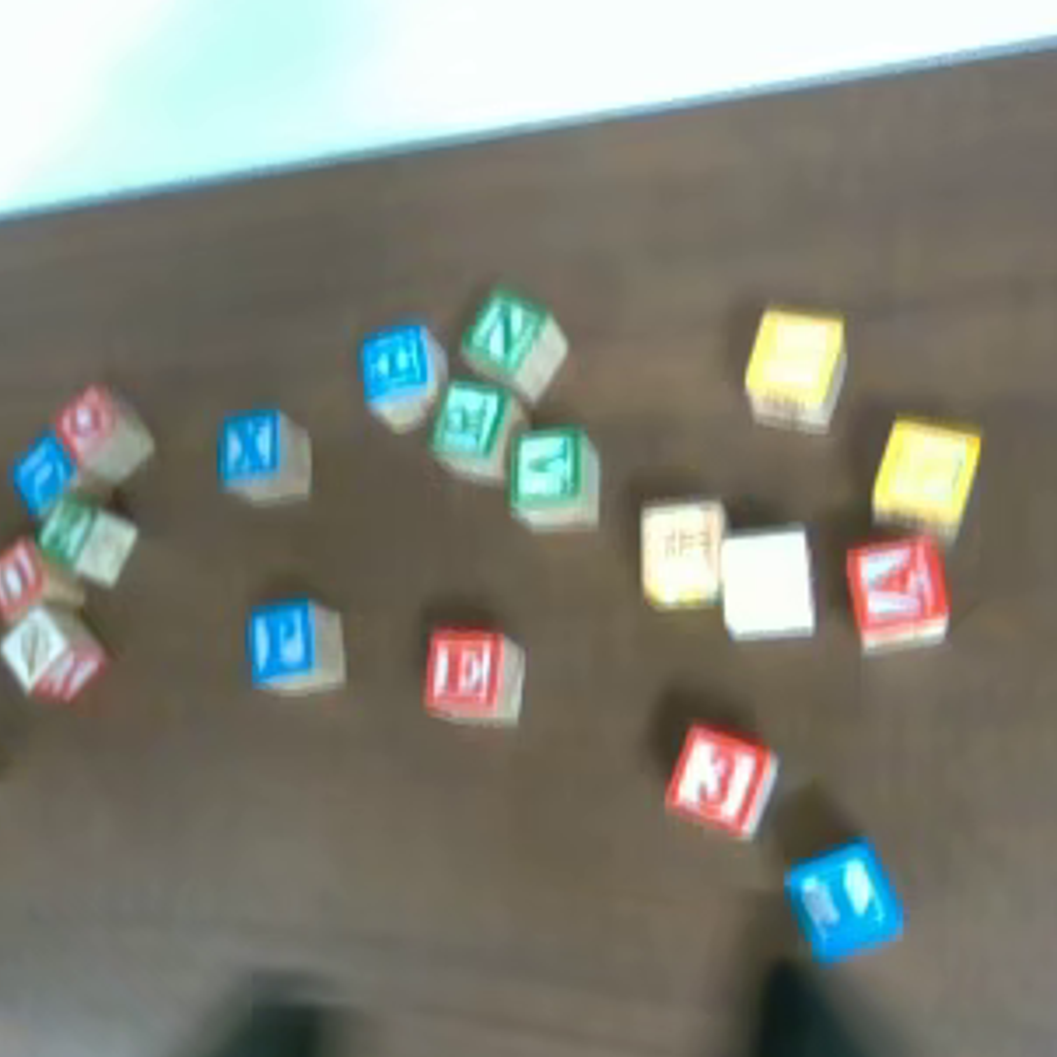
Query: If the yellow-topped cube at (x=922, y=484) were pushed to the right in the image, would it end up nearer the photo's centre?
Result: no
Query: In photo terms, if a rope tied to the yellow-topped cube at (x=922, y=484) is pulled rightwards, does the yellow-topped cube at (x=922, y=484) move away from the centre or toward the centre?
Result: away from the centre
